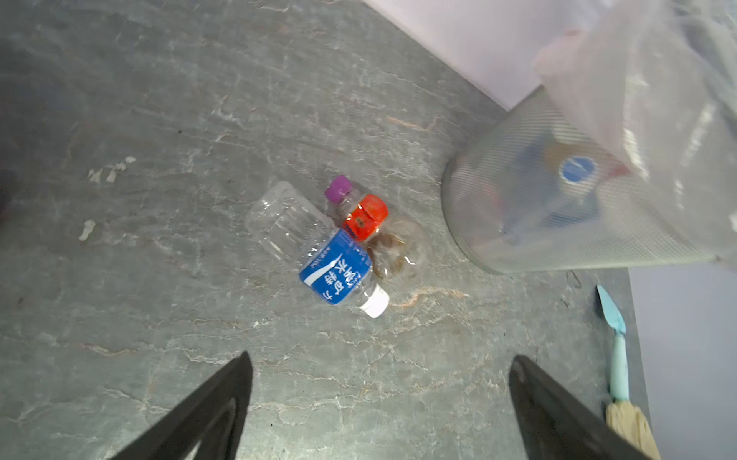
Prompt: Depth reading at the blue-label bottle at (331, 270)? Give it in cm.
Response: 24.9 centimeters, roughly.

Prompt: Between the red-label bottle at (365, 217) and the surface at (501, 413), what's closest to the camera?
Response: The red-label bottle at (365, 217).

Prompt: The surface at (251, 244) and the surface at (357, 173): which is further from the camera?
Response: The surface at (357, 173) lies farther out.

Prompt: Does the camera see the surface at (611, 291) at a greater distance than the surface at (332, 105)?
Response: yep

Prompt: The surface at (242, 308) is how far from the camera? Give it in cm.
Response: 26.0 centimeters, roughly.

Prompt: I want to know how far the surface at (357, 173) is from the red-label bottle at (365, 217). Give it in cm.
Response: Estimated: 8.9 centimeters.

Prompt: Roughly how far is the surface at (611, 291) from the blue-label bottle at (331, 270) in the actual scene? Give it in cm.
Response: Roughly 67.1 centimeters in a straight line.

